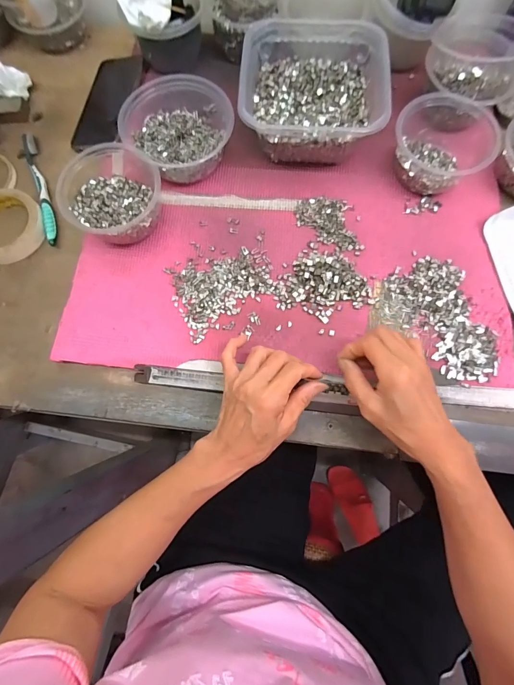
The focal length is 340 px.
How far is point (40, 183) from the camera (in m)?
0.45
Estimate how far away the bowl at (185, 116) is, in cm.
42.9
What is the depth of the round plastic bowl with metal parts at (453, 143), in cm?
41.6
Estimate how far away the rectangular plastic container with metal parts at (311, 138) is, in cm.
43.4
